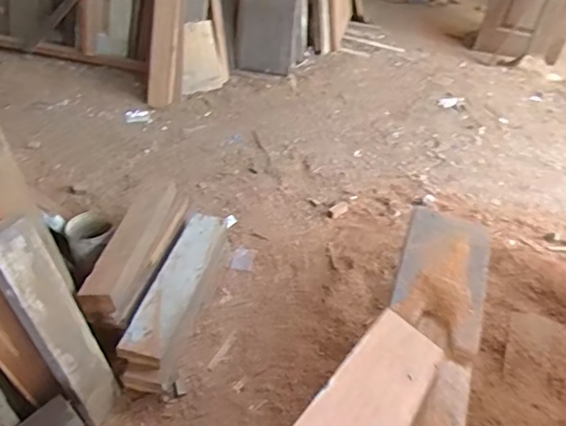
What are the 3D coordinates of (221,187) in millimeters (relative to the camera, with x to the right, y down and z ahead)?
(-281, -116, 2412)

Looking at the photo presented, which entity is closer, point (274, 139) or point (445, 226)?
point (445, 226)

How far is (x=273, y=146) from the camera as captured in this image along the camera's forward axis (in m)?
2.736

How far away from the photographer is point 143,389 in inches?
60.48

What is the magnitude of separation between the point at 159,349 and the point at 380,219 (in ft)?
3.711

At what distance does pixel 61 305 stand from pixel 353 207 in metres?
1.372

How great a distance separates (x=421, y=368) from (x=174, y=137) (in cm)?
207.5

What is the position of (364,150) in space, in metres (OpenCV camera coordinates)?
(0.428, -0.328, 2.749)

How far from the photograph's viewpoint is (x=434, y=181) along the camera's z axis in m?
2.610

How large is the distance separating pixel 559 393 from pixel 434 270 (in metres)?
0.419

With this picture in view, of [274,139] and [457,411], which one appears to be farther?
[274,139]

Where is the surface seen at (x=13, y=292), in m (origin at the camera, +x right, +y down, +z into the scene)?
(-0.616, 0.182, 1.201)

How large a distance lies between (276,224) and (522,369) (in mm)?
1210

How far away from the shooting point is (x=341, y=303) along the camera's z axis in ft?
5.963

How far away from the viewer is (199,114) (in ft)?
9.427

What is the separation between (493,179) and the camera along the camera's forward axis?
8.725 feet

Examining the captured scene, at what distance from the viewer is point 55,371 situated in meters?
1.342

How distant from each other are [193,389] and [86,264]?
587mm

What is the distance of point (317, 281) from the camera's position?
1.930 m

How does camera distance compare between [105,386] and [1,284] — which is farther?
[105,386]

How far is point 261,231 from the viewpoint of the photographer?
87.79 inches

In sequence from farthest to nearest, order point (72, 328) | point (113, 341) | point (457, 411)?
1. point (113, 341)
2. point (72, 328)
3. point (457, 411)

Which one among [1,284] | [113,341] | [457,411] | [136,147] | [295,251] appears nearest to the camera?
[457,411]
